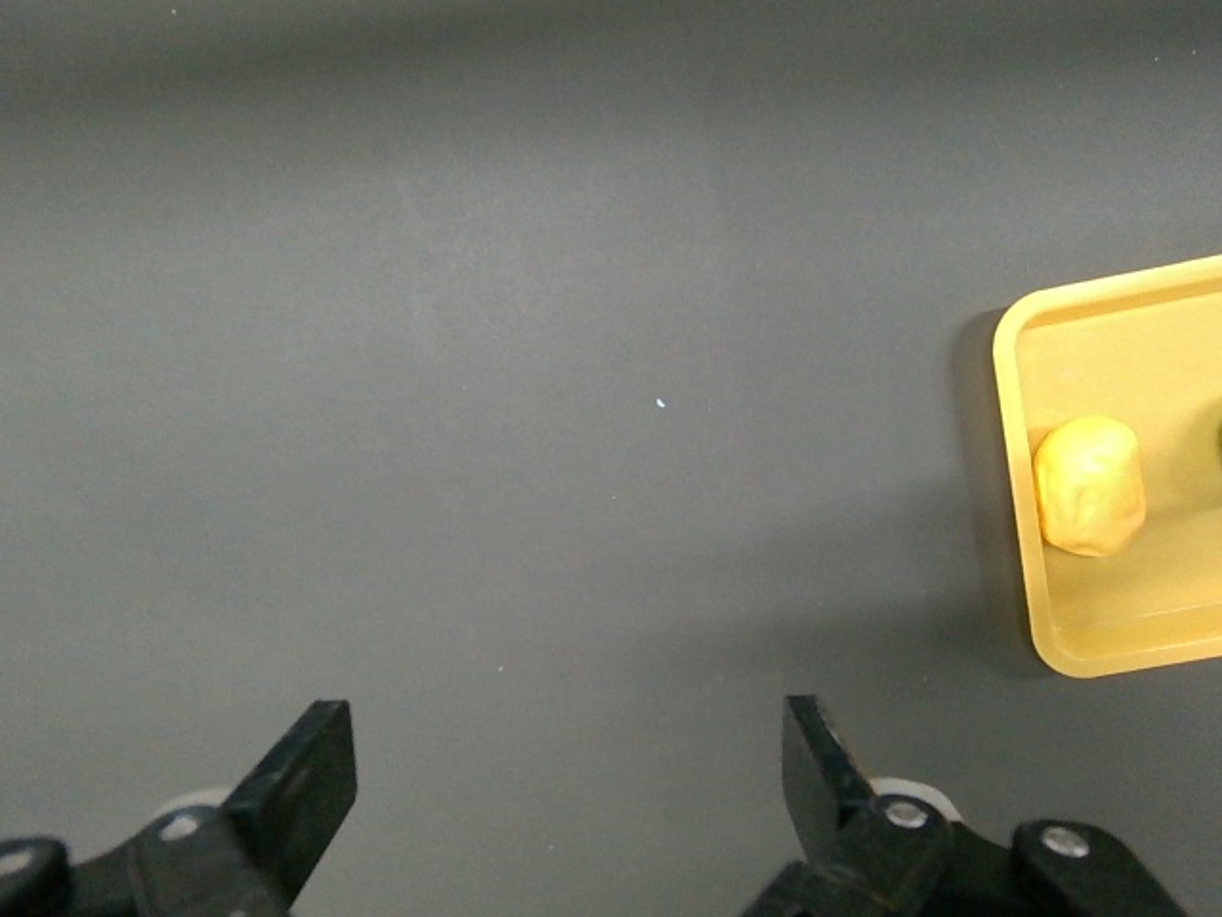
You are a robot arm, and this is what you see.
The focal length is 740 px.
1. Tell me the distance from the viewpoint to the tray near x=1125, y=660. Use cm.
49.7 centimeters
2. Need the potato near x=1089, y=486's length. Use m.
0.091 meters
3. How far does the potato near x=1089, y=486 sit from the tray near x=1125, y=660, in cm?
13.4 centimeters
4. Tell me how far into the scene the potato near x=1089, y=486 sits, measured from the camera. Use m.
0.460 meters
